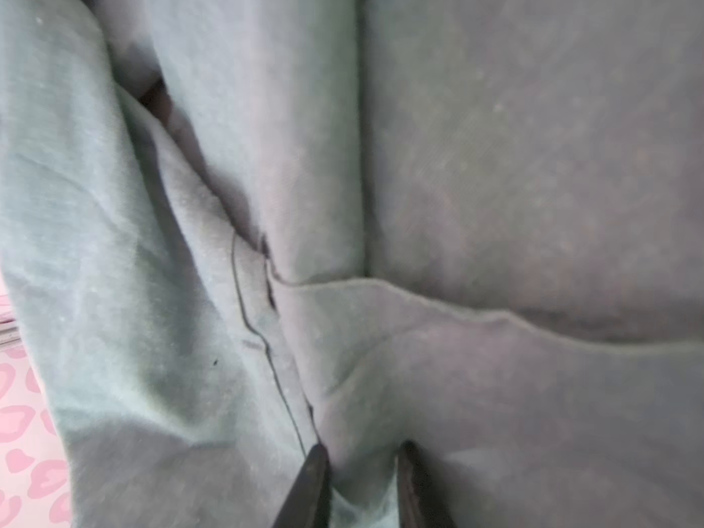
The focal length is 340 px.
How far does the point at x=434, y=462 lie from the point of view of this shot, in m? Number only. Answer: 0.090
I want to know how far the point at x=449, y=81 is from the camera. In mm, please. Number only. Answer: 64
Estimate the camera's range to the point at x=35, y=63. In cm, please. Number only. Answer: 12.4
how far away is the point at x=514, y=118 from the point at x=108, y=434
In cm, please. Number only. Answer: 19.1
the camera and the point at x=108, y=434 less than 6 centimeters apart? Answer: no
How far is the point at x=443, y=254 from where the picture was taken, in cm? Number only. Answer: 7.8
